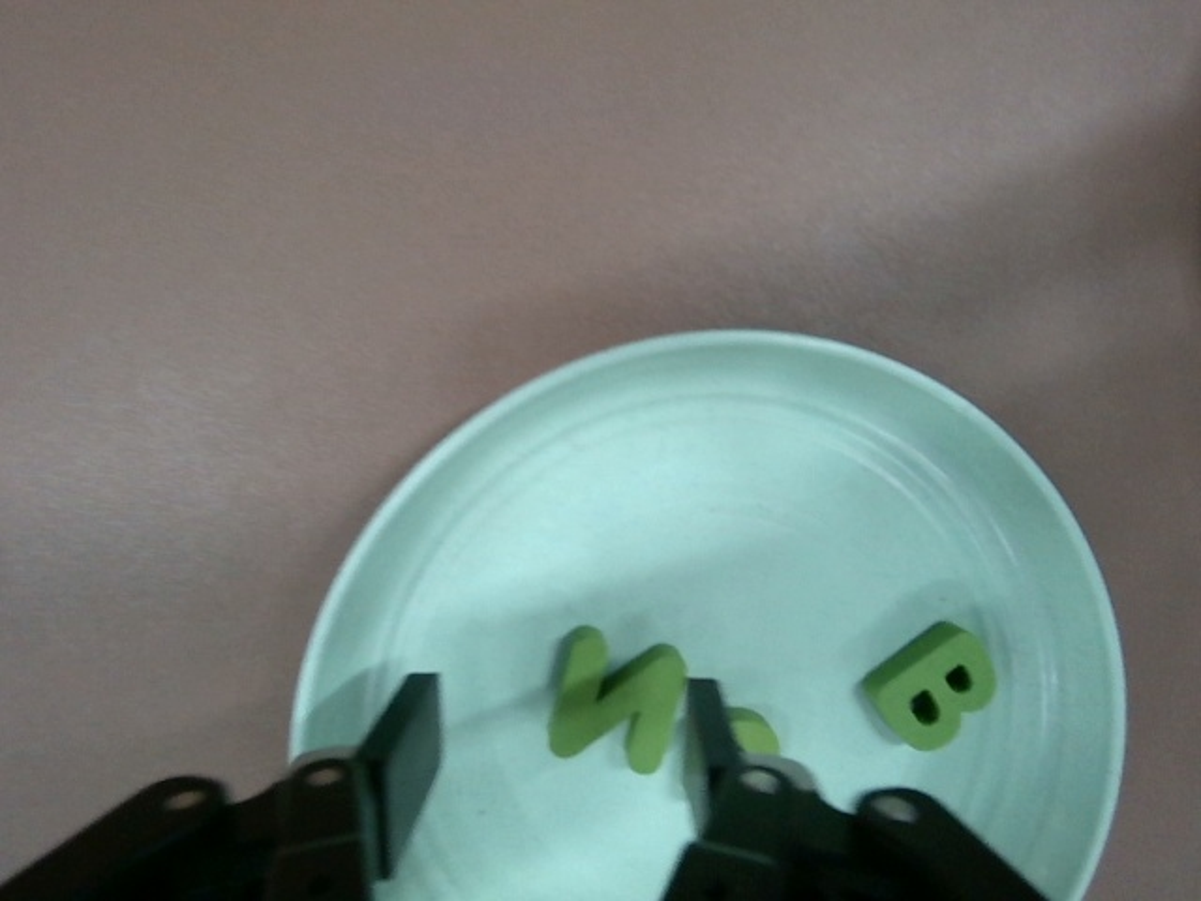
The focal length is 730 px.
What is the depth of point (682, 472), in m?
0.18
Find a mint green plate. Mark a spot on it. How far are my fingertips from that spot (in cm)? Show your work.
Where the fingertips would meet: pixel (560, 733), depth ~ 16.4 cm
Mint green plate: pixel (764, 502), depth ~ 18.5 cm
Forward = object depth - fingertip depth = 18.5 - 16.4 = 2.1 cm
Right of the fingertips ~ 5.1 cm
Down from the fingertips ~ -5.1 cm
Straight-line distance = sqrt(forward**2 + right**2 + down**2) = sqrt(2.1**2 + 5.1**2 + (-5.1)**2) = 7.5 cm
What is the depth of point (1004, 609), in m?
0.19
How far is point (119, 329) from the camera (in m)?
0.17
